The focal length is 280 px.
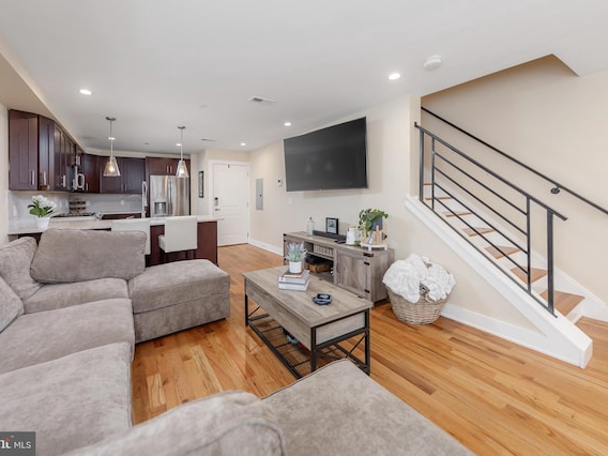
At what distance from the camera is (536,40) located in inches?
81.5

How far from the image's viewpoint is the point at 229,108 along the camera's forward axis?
3.61 m

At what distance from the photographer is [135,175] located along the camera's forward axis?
6.59 meters

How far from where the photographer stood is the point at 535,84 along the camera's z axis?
114 inches

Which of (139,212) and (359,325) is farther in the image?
(139,212)

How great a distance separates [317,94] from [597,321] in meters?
3.57

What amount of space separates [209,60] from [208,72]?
231 mm

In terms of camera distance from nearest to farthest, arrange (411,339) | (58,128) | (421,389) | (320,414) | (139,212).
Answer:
(320,414), (421,389), (411,339), (58,128), (139,212)

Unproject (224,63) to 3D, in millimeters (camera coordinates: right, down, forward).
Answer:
(-689, -1420, 2431)

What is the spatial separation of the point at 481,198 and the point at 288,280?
8.66 ft

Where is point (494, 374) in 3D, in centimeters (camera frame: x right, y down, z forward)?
(131, 101, 195)

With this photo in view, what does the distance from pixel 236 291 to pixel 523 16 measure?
3624 millimetres

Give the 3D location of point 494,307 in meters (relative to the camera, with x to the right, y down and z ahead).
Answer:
(1.68, 0.70, 2.49)

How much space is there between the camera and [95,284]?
7.75ft

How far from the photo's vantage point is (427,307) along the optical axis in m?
2.63

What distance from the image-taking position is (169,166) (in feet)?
22.5

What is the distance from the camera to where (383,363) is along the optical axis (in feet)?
6.84

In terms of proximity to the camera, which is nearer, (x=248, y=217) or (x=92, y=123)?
(x=92, y=123)

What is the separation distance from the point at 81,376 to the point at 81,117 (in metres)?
4.14

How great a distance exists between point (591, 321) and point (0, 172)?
6.11 metres

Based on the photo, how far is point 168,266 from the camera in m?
2.95

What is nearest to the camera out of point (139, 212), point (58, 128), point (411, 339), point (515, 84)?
point (411, 339)

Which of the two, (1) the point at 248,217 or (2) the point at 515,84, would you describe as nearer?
(2) the point at 515,84
